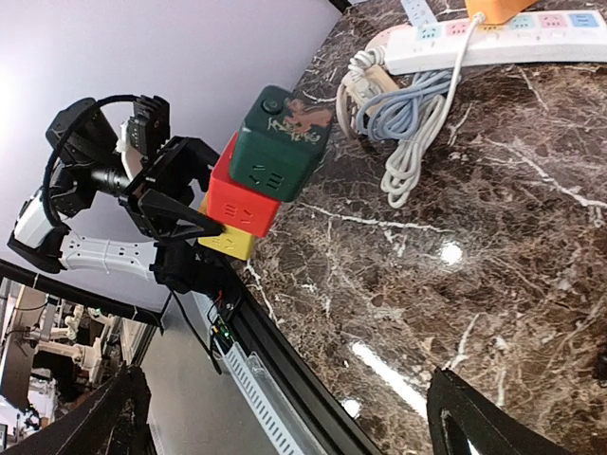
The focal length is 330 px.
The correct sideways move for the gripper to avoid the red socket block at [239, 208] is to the right.
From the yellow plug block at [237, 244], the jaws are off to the right as seen in the photo.
